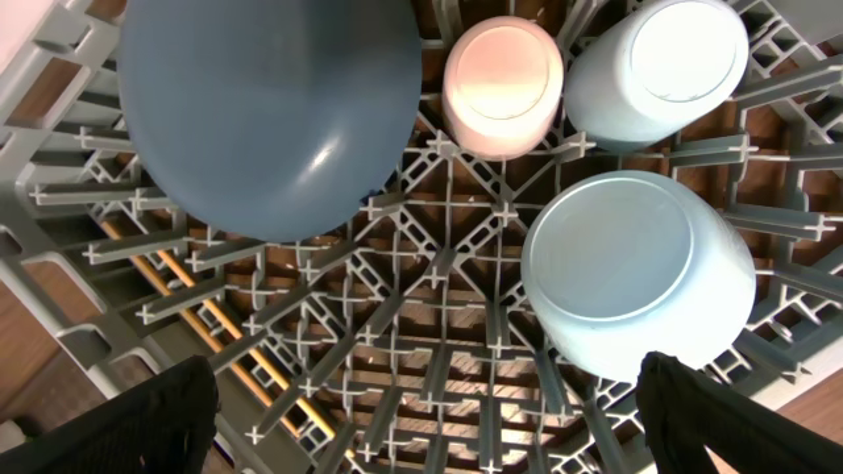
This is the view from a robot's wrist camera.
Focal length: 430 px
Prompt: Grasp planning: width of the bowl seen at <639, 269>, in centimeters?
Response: 10.2 cm or so.

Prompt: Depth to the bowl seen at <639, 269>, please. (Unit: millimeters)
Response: It's about 203 mm away.

